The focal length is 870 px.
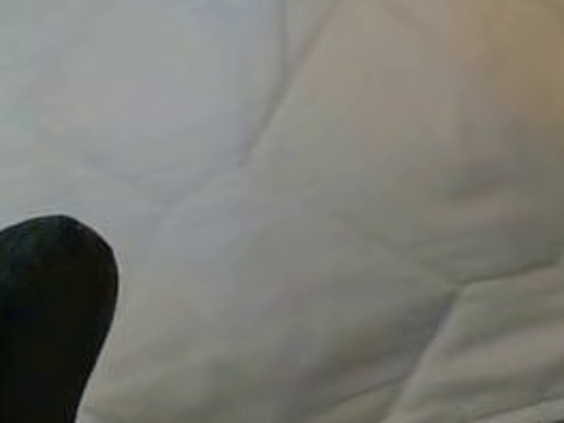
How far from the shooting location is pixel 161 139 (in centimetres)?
35.4

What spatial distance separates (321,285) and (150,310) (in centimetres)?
6.9

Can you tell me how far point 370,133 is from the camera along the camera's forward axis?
321 millimetres

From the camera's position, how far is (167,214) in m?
0.343

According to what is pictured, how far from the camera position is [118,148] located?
0.361 m

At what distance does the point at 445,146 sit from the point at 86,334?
236mm

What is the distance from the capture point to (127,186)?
1.159 ft

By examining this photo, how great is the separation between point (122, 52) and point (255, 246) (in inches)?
4.46

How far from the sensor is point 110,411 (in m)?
0.353

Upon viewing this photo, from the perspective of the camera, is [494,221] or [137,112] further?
[137,112]

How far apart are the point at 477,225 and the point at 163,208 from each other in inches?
4.81

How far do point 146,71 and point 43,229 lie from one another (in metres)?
0.287

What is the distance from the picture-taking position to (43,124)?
381 millimetres

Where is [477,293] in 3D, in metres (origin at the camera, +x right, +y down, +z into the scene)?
(0.073, 0.031, 0.324)

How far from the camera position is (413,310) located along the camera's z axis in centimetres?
32.8

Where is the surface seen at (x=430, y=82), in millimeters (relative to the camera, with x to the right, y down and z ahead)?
(54, -48, 317)

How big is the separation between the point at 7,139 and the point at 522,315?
232 mm

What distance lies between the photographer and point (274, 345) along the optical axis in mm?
337

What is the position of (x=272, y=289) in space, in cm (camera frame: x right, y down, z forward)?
(-0.4, 3.0, 33.1)
